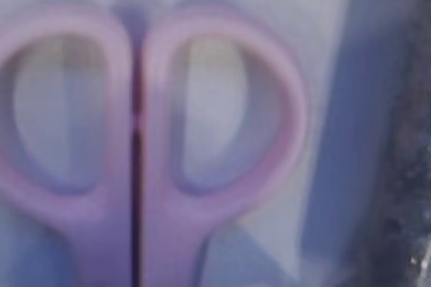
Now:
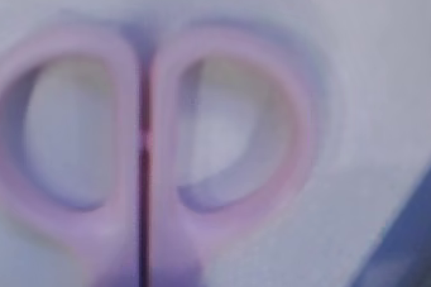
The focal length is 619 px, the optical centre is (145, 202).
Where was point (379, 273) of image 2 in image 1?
[329, 185]
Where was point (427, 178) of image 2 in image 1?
[334, 73]
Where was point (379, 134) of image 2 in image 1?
[265, 46]
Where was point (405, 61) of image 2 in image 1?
out of view
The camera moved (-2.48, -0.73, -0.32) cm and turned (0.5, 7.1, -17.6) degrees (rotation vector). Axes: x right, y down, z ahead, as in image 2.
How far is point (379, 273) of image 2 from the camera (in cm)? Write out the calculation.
In image 1: (329, 185)
Lens distortion: small
With the camera's turn undone = (329, 185) rotated by (-0.5, -7.1, 17.6) degrees = (245, 234)
Shift in x = 245 - 379 = -134 px
Pixels from centre = 245 - 145 = 100 px
Depth = (focal length * move right - pixels from centre * move ahead) / shift = (619 * (-2.48) - 100 * (-0.32)) / (-134) = (-1535.12 - (-32)) / (-134) = -1503.12 / (-134) = 11.2 cm
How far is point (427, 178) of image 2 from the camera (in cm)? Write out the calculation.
In image 1: (334, 73)
Lens distortion: small
With the camera's turn undone = (334, 73) rotated by (-0.5, -7.1, 17.6) degrees = (282, 132)
Shift in x = 282 - 427 = -145 px
Pixels from centre = 282 - 145 = 137 px
Depth = (focal length * move right - pixels from centre * move ahead) / shift = (619 * (-2.48) - 137 * (-0.32)) / (-145) = (-1535.12 - (-43.84)) / (-145) = -1491.28 / (-145) = 10.3 cm
